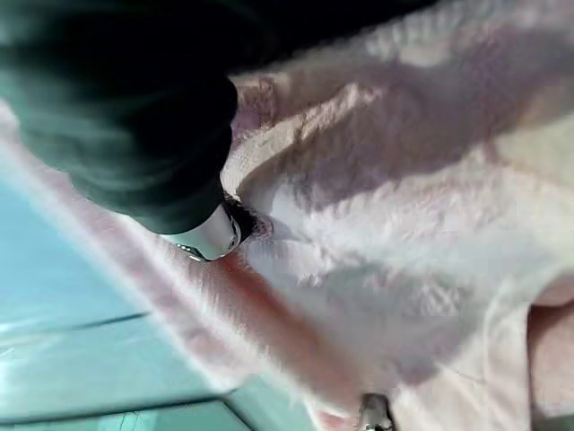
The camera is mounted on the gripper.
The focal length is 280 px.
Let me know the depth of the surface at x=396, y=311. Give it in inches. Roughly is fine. 7 inches
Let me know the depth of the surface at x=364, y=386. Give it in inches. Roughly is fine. 8 inches
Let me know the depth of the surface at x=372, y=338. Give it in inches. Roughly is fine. 7 inches
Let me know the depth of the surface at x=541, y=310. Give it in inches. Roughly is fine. 6 inches
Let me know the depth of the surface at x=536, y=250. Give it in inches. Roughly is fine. 6 inches
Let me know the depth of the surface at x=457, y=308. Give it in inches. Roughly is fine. 6 inches
